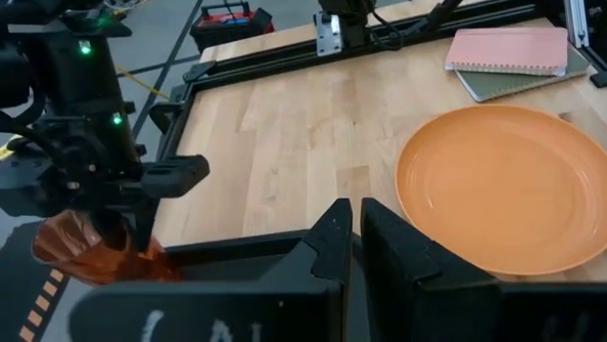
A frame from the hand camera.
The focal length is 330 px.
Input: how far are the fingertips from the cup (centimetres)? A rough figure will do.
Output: 32 cm
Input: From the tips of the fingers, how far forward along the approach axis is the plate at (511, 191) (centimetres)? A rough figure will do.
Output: 30 cm
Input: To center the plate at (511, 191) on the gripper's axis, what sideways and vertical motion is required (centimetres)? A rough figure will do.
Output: 23 cm right and 13 cm down
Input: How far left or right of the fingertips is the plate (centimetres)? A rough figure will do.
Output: 23 cm right
